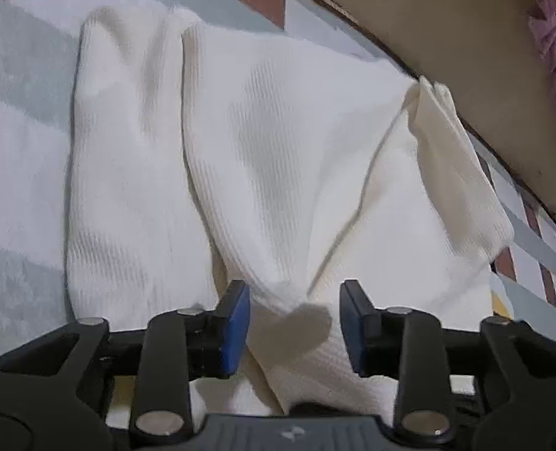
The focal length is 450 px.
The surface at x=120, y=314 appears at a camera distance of 0.193 m.
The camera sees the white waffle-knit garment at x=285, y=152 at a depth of 0.243 m.
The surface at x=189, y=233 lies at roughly 0.233 m from the camera.
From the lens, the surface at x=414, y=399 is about 0.069 m away.
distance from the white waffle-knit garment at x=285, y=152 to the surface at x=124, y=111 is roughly 0.090 m
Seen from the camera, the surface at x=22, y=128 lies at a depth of 0.193 m.
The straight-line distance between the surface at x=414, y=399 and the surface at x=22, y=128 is 0.205 m.
